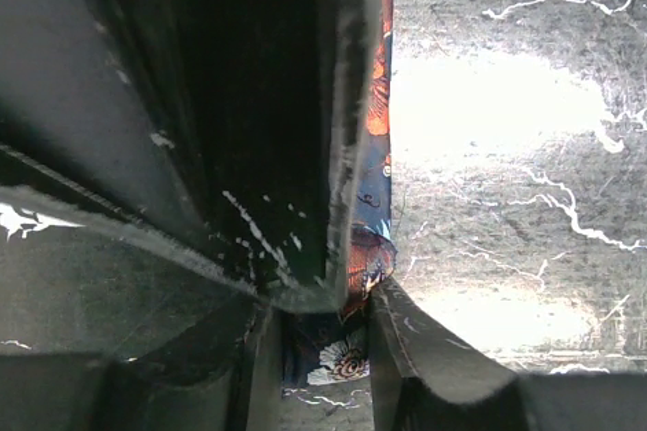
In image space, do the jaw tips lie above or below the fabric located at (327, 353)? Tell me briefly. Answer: In the picture, the jaw tips are above the fabric located at (327, 353).
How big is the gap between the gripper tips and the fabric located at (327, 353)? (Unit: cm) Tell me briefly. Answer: From the end effector fingertips to the fabric located at (327, 353) it is 2.1 cm.
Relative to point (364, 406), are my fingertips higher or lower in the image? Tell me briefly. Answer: In the image, the fingertips appear higher than point (364, 406).
